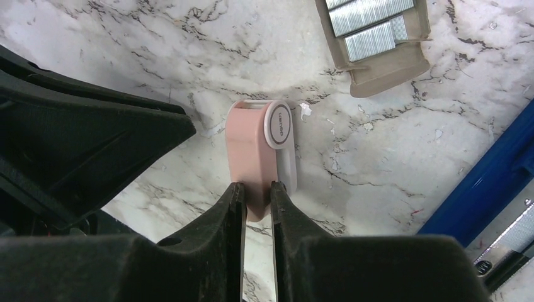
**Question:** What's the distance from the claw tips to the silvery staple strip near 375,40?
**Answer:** 3.6 in

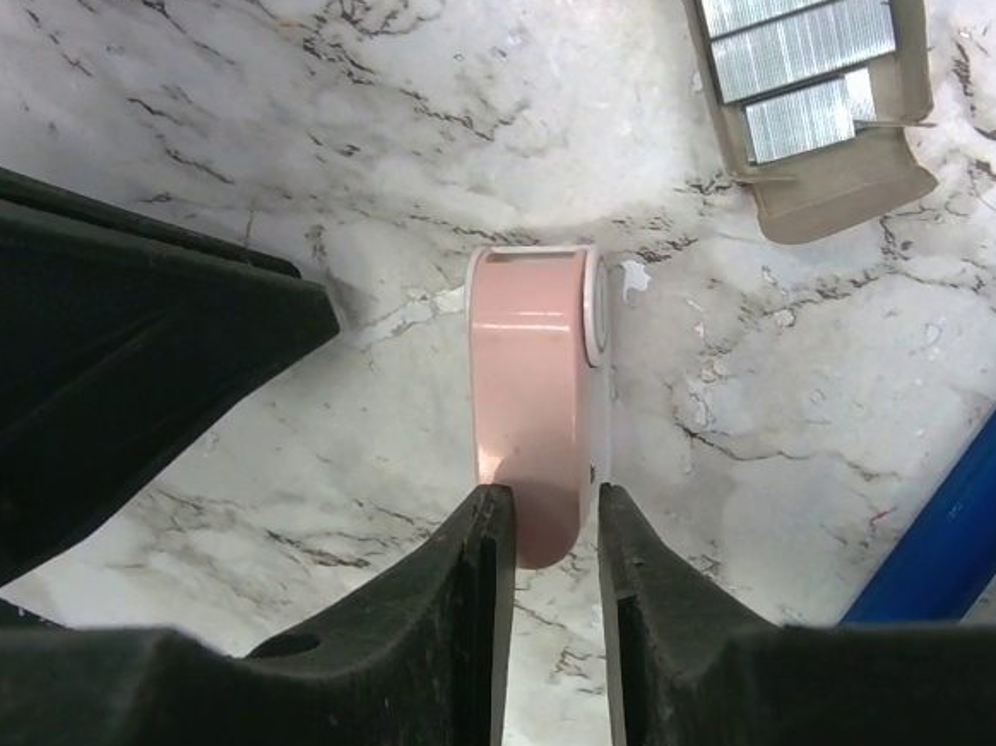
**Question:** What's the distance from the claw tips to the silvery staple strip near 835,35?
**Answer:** 4.2 in

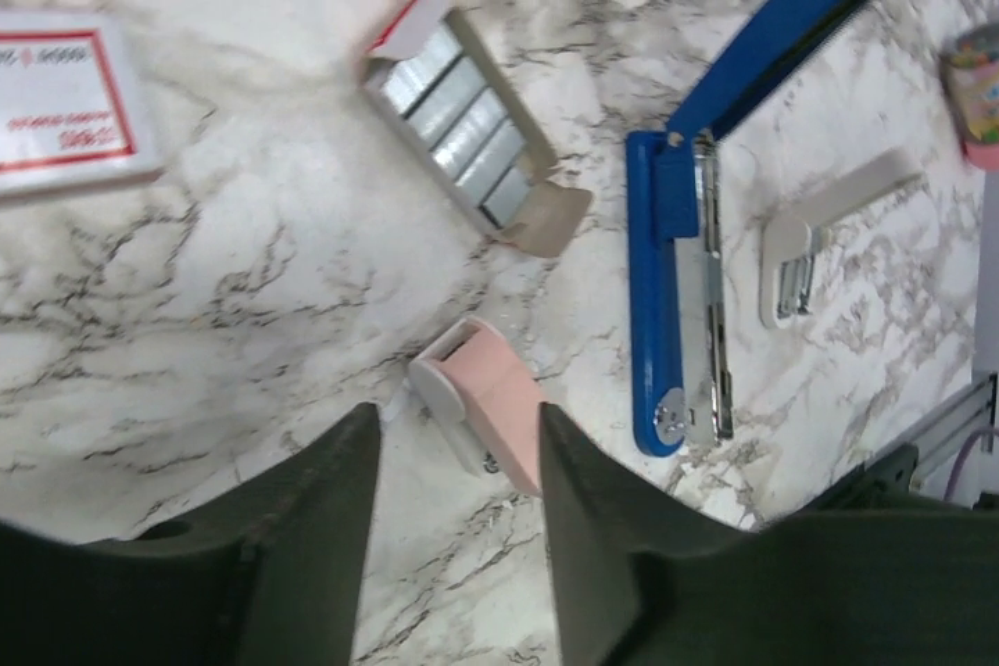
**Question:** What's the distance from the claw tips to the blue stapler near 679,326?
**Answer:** 6.4 in

